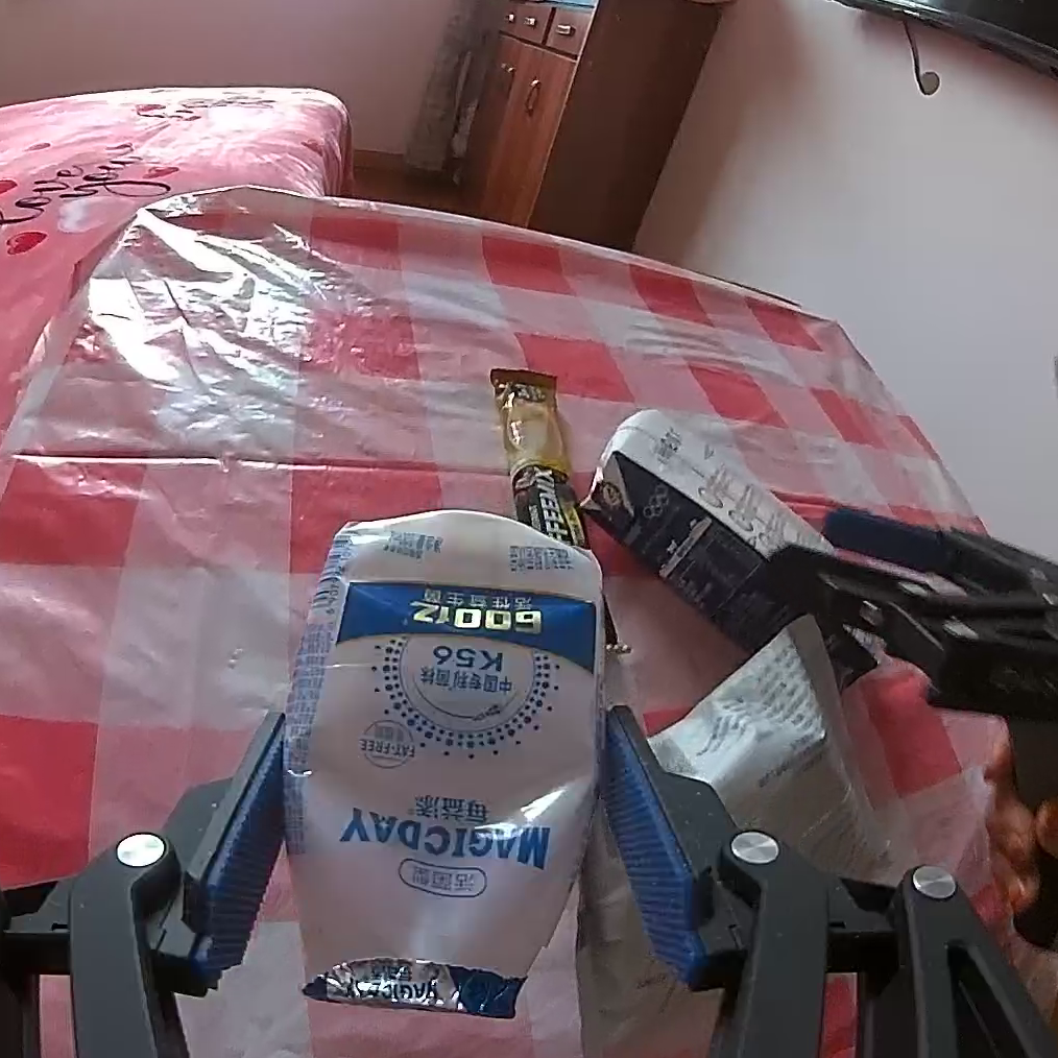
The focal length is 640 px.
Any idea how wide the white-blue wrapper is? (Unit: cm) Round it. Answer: About 5 cm
